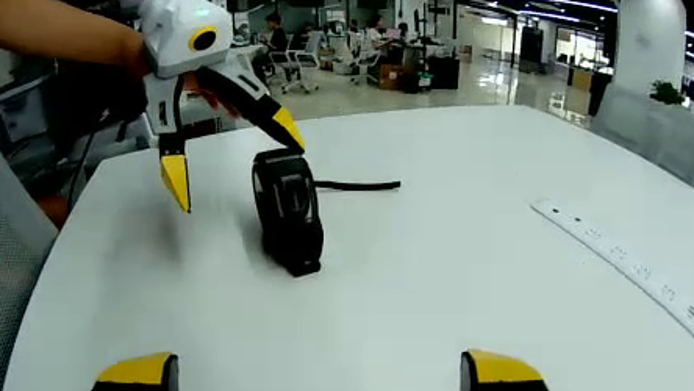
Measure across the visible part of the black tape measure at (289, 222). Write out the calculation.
True span ≈ 10.8 cm
Edge pixels: (277, 149), (299, 275)
Span in pixels = √((299 - 277)² + (275 - 149)²) = 128 px
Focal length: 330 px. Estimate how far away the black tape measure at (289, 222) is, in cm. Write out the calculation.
Depth = focal length × true span / span in pixels = 330 × 10.8 / 128 = 27.8 cm
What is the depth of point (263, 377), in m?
0.187
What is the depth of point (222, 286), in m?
0.260
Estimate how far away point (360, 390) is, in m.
0.179
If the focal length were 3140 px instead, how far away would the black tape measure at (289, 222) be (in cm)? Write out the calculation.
Depth = focal length × true span / span in pixels = 3140 × 10.8 / 128 = 264.9 cm
